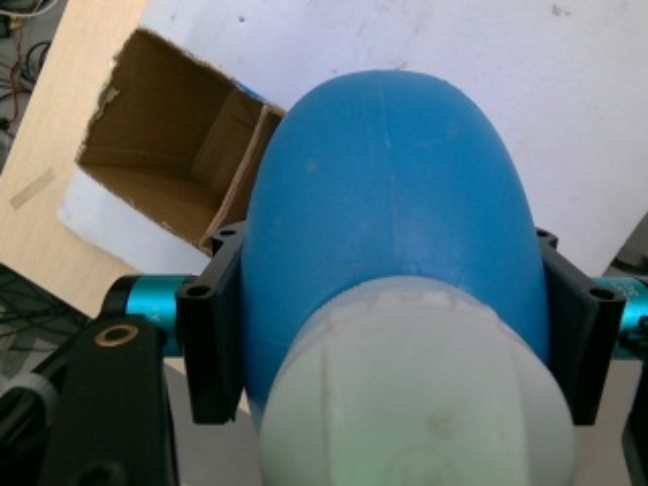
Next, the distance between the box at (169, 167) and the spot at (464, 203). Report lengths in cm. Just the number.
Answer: 35.8
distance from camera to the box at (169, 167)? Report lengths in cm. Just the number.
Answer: 39.4
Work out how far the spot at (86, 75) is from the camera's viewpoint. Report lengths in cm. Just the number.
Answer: 46.6
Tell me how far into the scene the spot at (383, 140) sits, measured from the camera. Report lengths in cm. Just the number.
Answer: 8.4
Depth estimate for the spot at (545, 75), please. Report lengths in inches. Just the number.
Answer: 14.9
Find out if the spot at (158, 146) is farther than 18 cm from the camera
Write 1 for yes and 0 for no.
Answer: 1
